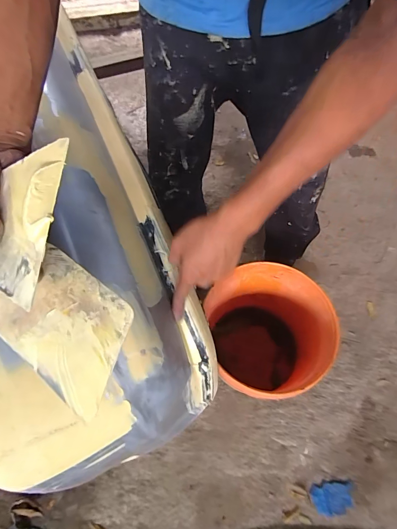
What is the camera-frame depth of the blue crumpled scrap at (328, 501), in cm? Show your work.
Edges: (309, 498), (353, 498)
Real size across the view: about 11.9 cm
Apparent size = 353 - 309 = 44 px
Focal length: about 320 px
Distance from the camera = focal length * real size / apparent size = 320 * 11.9 / 44 = 86.5 cm
